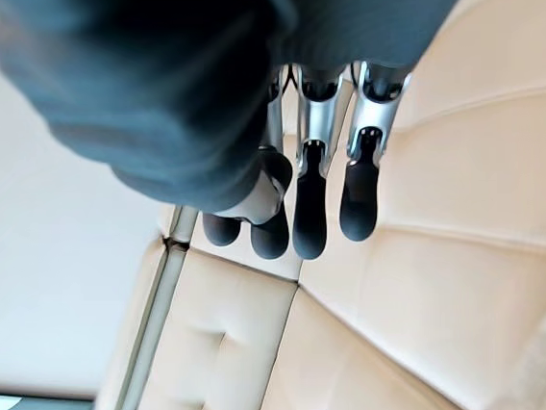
Measured in 3D, the distance from the spot at (186, 263) to the spot at (434, 310) is twenty-five inches.
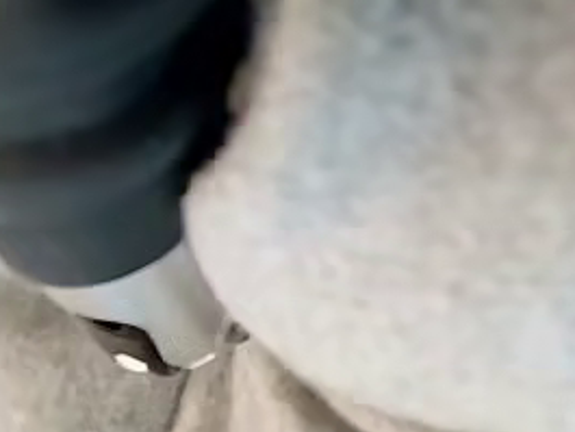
Measured in 3D, the distance from the spot at (42, 200) to the spot at (458, 172) is two inches.
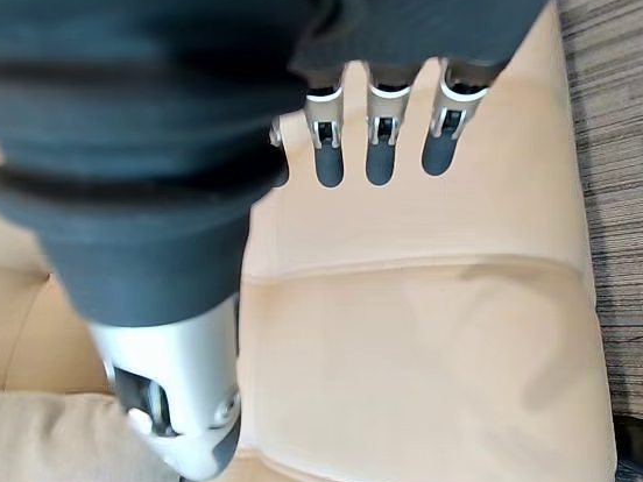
Measured in 3D, the distance from the spot at (220, 430) to the spot at (466, 359) is nine inches.
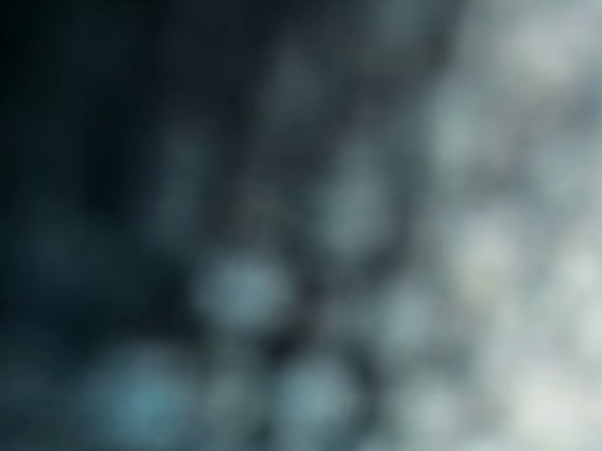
Measured in 3D, the distance from the spot at (544, 122) to the spot at (297, 418) is two inches.
